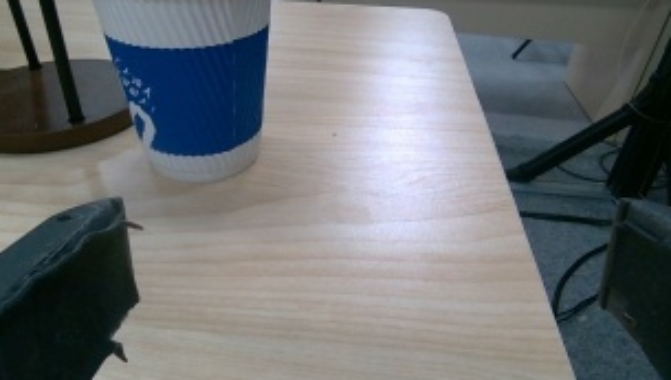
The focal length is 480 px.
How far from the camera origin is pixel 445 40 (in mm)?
422

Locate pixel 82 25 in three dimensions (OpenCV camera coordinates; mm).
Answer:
(-225, -147, 417)

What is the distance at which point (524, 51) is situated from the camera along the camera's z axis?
2393 millimetres

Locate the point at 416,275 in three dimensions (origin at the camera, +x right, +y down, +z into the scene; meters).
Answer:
(0.031, 0.033, 0.186)

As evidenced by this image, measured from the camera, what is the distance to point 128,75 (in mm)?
196

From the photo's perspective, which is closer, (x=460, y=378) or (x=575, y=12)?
(x=460, y=378)

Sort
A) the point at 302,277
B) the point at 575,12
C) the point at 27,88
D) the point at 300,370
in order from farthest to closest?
the point at 575,12 > the point at 27,88 > the point at 302,277 > the point at 300,370

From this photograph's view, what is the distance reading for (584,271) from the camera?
114.1cm

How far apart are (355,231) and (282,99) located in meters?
0.135

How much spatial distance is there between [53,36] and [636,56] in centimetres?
172.5

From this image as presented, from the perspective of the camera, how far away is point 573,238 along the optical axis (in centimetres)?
123.3

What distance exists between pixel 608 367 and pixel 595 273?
0.268 metres

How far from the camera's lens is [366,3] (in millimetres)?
1516

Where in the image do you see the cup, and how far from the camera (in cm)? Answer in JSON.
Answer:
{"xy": [183, 60], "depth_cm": 18.6}

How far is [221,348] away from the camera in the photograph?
0.154 metres

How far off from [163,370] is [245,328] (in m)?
0.028

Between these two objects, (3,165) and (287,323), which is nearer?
(287,323)

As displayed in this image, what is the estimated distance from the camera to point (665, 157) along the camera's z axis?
1.226 meters
